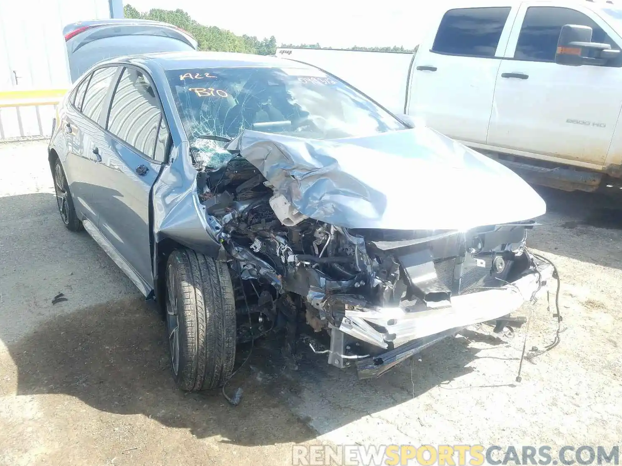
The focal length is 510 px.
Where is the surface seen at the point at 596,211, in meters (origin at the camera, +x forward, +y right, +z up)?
(6.08, 3.35, 0.26)

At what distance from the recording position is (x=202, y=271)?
108 inches

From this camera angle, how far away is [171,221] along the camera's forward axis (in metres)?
2.75

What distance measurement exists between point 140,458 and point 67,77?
1043cm

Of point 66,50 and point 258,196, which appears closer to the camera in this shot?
point 258,196

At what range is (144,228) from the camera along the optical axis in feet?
10.3

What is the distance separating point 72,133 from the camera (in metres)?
4.55

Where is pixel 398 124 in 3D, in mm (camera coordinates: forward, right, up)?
(3906, 661, 825)

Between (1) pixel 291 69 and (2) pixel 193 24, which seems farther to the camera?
(2) pixel 193 24

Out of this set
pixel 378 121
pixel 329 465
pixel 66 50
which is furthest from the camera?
pixel 66 50

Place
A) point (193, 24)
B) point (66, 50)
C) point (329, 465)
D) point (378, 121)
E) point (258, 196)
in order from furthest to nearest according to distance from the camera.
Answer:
point (193, 24)
point (66, 50)
point (378, 121)
point (258, 196)
point (329, 465)

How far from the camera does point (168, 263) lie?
2.95 m

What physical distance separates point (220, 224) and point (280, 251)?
1.17 feet

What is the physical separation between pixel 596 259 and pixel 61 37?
10680 mm

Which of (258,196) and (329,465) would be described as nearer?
(329,465)

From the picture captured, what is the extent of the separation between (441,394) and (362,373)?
2.45ft

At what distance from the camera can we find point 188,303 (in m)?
2.68

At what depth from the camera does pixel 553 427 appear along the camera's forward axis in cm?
271

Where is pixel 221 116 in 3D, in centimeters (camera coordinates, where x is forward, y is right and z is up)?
(336, -59, 77)

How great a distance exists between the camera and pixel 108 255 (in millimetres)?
4260

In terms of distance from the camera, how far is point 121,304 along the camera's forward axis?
389 centimetres

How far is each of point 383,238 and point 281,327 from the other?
2.92ft

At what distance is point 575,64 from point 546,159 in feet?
3.47
